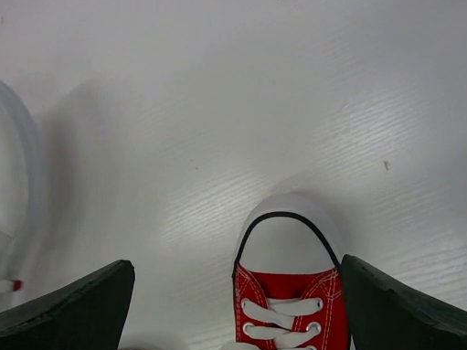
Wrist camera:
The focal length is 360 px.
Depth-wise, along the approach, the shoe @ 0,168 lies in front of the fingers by 9.9 cm.
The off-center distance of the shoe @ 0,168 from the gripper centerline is 16.0 cm left.
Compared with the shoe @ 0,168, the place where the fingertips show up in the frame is lower.
